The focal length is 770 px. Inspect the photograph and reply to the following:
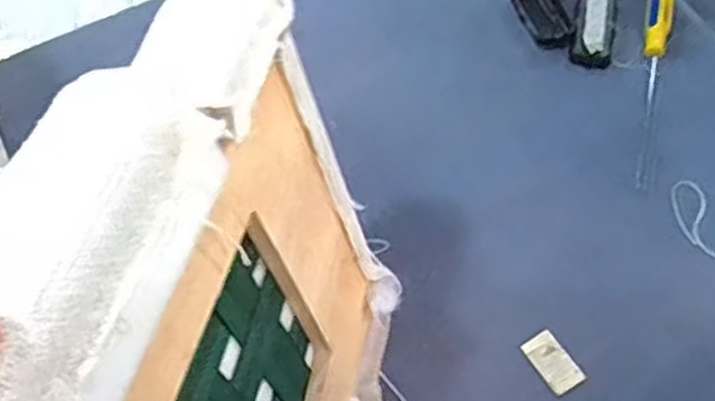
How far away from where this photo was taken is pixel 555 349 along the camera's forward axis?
765mm

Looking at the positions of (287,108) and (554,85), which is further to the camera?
(554,85)

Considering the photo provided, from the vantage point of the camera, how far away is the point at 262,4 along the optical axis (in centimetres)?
48.3

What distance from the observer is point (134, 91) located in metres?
0.38

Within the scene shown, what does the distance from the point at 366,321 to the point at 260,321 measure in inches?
7.69

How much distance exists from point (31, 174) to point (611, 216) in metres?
0.67

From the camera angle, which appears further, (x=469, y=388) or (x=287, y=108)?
(x=469, y=388)

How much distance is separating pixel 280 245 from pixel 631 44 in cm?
61.3

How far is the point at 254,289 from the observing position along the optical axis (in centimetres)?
54.0

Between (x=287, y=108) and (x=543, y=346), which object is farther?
(x=543, y=346)

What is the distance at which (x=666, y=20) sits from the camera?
940 millimetres

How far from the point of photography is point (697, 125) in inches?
34.29

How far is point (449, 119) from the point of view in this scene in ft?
3.10

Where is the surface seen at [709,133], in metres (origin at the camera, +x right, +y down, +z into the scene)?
(0.401, -0.076, 0.860)

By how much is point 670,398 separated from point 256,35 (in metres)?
0.52

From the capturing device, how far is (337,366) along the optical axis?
2.173ft

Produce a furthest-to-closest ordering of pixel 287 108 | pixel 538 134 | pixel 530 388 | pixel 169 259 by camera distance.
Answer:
pixel 538 134 > pixel 530 388 > pixel 287 108 > pixel 169 259

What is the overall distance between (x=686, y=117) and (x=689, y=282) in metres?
0.20

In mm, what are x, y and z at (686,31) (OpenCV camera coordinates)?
(423, -218, 976)

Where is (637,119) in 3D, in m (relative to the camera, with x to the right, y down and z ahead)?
(0.328, -0.095, 0.888)

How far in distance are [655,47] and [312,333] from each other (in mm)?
589

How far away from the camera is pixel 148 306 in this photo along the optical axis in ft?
1.17

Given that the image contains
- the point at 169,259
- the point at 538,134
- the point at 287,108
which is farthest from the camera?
the point at 538,134
